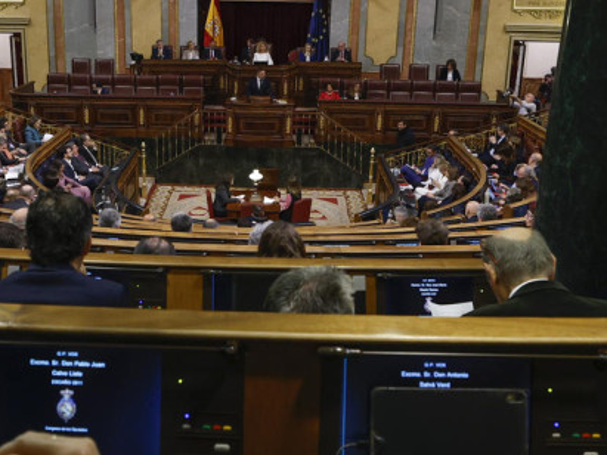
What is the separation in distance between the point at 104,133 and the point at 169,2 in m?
4.21

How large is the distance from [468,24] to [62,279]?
52.1 ft

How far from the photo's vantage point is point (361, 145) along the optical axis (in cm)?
1413

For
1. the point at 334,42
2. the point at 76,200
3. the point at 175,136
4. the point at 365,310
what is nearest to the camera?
the point at 76,200

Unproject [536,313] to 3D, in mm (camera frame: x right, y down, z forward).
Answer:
(629, 231, 2349)

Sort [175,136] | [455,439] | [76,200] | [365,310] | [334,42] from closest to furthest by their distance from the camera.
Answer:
[455,439]
[76,200]
[365,310]
[175,136]
[334,42]

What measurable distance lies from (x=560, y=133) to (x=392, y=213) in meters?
5.83

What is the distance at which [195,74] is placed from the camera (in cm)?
1536

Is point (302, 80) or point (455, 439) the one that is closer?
point (455, 439)

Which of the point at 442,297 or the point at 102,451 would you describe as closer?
the point at 102,451

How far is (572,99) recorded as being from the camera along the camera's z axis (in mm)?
3395

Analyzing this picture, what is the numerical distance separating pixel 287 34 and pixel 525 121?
7907mm

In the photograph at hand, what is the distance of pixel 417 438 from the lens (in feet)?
5.73

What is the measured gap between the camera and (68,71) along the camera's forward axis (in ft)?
56.4

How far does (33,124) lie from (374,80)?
6372mm

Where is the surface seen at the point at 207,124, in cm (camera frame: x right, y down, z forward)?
(-168, -178, 1401)

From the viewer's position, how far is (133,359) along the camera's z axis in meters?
1.74

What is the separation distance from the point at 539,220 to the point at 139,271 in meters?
1.75

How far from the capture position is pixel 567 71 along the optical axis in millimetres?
3400

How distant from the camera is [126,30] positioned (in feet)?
54.9

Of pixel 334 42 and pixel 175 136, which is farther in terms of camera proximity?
pixel 334 42

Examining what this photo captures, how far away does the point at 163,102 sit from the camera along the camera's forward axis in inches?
536

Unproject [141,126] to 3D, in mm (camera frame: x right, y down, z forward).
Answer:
(-2791, -1733, 13757)
